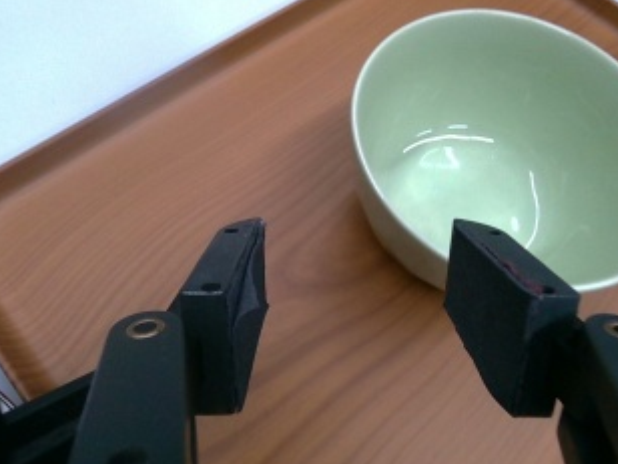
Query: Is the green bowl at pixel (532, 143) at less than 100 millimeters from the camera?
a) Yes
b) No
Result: b)
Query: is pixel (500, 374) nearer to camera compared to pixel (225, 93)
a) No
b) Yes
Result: b)
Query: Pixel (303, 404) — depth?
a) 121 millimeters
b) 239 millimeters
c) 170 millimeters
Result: c)
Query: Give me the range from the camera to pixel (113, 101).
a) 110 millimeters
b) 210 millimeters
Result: b)
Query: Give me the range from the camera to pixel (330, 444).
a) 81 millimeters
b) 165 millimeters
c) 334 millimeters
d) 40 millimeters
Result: b)
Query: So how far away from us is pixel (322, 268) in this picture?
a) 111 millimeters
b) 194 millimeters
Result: b)
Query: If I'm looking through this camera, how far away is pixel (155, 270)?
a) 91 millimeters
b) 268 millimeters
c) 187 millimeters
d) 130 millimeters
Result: c)
